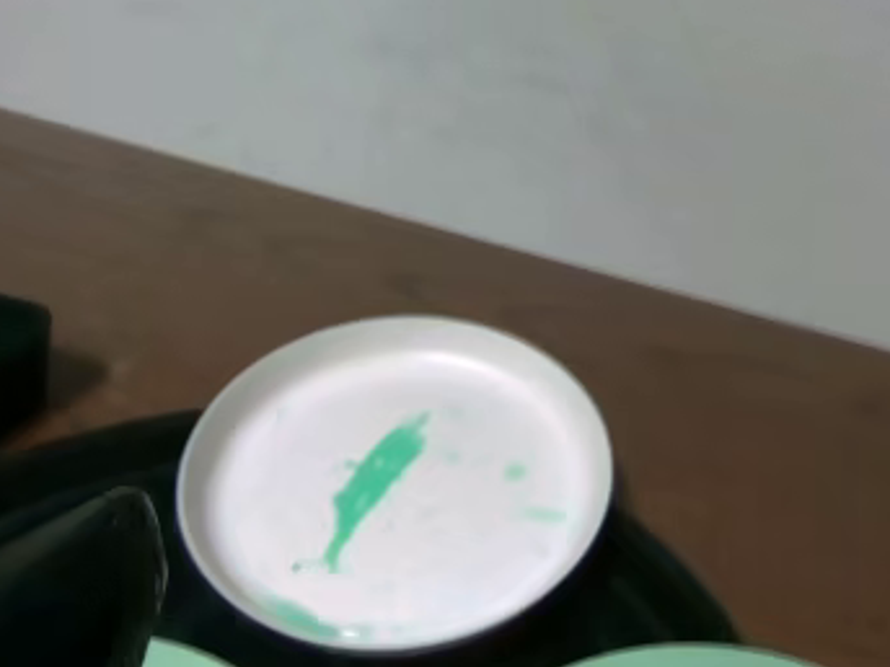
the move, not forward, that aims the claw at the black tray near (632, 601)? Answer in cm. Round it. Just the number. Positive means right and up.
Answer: [3, -20]
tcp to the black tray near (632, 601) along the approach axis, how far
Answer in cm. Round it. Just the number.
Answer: 18
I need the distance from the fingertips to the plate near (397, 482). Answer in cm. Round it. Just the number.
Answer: 29
